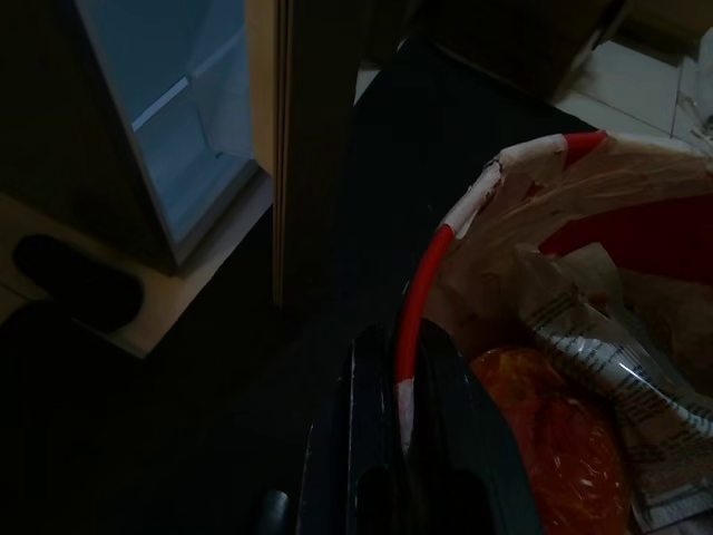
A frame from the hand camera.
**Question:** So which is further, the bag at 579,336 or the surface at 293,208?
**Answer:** surface at 293,208

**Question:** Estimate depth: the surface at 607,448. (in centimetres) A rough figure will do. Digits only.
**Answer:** 13

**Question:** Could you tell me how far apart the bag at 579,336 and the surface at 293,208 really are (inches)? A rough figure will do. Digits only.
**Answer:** 16

